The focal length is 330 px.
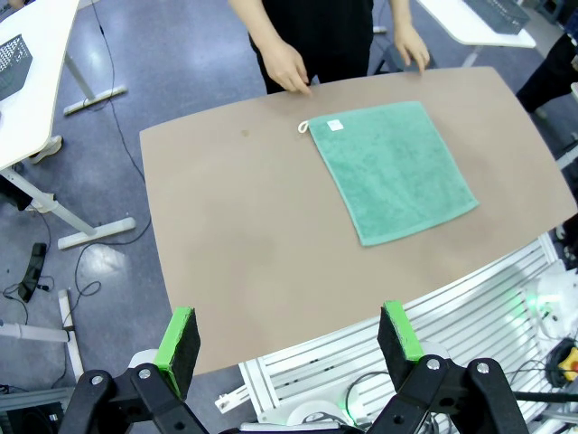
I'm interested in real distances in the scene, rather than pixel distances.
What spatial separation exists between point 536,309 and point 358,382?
599 mm

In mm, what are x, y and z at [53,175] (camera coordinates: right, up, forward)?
(-1483, 297, 1691)

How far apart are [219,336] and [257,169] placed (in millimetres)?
377

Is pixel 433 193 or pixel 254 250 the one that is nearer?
pixel 254 250

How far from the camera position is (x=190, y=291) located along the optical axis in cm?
64.0

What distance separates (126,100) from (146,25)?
875 millimetres

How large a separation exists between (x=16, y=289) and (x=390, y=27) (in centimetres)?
325.3

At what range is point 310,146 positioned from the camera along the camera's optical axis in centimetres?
77.2

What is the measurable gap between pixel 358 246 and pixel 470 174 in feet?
1.274

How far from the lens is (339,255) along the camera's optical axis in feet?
2.236

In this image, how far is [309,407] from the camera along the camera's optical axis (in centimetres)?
66.0

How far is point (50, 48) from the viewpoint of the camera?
904mm

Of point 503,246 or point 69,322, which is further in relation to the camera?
point 69,322

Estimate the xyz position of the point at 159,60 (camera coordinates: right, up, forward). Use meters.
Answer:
(-0.925, 1.172, 2.039)

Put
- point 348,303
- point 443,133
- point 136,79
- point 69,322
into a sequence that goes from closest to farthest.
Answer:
point 348,303 → point 443,133 → point 69,322 → point 136,79

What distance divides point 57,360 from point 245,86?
196.4cm

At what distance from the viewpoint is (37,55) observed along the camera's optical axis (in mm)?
893

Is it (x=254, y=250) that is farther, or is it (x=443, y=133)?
(x=443, y=133)

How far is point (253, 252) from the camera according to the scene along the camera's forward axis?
26.60 inches

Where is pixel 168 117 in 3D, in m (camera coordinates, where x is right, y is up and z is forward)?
(-0.731, 0.642, 1.852)

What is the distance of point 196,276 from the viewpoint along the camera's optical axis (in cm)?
65.2

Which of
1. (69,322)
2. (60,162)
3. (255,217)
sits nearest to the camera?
(255,217)

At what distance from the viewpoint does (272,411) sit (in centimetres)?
68.0
